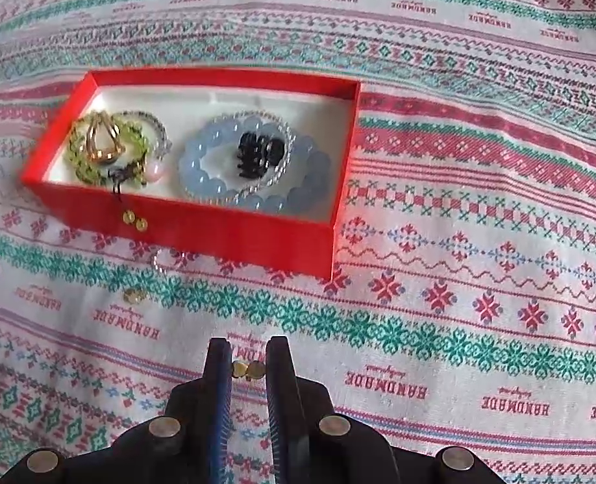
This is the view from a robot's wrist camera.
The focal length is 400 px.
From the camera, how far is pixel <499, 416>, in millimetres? 170 mm
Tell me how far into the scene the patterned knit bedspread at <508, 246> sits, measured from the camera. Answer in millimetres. 208 mm
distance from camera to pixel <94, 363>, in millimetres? 193 mm
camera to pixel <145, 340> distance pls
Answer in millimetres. 202 mm
